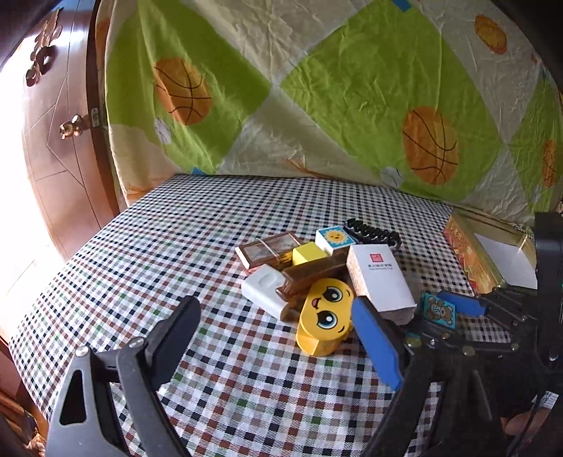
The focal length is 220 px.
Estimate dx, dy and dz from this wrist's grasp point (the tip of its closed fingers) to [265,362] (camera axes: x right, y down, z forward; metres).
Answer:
(-0.007, 0.062, 0.020)

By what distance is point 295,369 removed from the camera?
14.5cm

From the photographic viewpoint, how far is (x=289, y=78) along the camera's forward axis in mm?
307

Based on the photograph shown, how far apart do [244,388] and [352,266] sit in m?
0.136

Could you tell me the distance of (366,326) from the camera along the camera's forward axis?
92 mm

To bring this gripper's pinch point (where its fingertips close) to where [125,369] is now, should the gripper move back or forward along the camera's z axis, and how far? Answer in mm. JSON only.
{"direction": "back", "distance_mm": 80}

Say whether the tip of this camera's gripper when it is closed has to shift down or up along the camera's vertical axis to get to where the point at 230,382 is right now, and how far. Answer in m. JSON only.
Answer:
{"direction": "down", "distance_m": 0.073}

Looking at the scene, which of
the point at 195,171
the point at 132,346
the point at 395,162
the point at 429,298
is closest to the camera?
the point at 132,346

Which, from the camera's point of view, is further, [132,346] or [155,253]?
[155,253]

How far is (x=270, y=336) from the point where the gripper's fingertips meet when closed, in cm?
6.2

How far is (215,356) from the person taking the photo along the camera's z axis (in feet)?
0.498

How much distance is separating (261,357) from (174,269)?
14.4cm

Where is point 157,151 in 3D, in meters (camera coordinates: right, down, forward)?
(-0.288, -0.218, 0.438)

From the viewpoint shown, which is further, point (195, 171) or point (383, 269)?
point (195, 171)

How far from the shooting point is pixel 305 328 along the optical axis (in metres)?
0.145

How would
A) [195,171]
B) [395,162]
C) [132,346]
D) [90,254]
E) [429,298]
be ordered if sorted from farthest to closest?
1. [195,171]
2. [395,162]
3. [90,254]
4. [429,298]
5. [132,346]

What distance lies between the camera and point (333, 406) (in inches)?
4.66

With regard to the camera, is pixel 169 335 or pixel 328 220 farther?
pixel 328 220

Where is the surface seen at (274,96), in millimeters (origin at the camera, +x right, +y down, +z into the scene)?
(-1, -273, 344)

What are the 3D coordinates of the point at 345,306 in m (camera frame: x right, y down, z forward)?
(0.056, 0.052, 0.160)

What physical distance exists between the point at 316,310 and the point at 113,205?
64.5 centimetres

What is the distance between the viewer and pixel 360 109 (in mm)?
313

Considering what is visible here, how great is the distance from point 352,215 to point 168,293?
0.288 m

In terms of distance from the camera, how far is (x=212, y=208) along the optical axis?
34.2 centimetres

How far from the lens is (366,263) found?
171mm

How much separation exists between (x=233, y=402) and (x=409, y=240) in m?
0.308

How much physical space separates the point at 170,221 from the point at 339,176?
0.343 meters
